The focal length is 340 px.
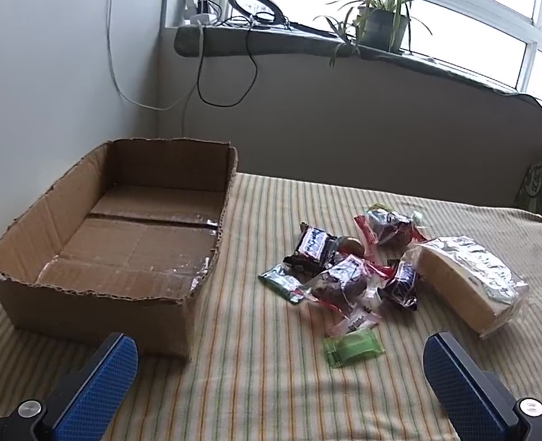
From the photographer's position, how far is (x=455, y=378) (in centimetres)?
7.8

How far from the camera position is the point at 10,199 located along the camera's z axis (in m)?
0.316

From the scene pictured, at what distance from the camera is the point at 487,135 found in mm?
810

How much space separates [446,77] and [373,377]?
79.9cm

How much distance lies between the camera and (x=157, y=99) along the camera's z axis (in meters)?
0.791

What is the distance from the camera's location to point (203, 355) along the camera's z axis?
0.224 meters

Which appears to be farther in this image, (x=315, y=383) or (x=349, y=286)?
(x=349, y=286)

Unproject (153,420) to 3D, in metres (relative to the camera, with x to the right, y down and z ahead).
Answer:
(-0.073, 0.121, 0.176)

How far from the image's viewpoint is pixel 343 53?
0.729m

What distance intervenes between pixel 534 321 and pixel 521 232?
22.0 cm

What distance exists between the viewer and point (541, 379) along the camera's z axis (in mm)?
215

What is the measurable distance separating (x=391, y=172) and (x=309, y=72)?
34.3cm

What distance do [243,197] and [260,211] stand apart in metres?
0.036

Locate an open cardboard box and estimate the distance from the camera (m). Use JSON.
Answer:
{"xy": [120, 250], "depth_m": 0.307}

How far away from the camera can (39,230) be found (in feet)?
0.846

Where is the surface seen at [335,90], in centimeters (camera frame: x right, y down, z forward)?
(15.4, -31.3, 77.6)

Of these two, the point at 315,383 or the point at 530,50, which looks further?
the point at 530,50

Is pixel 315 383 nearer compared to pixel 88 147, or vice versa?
pixel 315 383
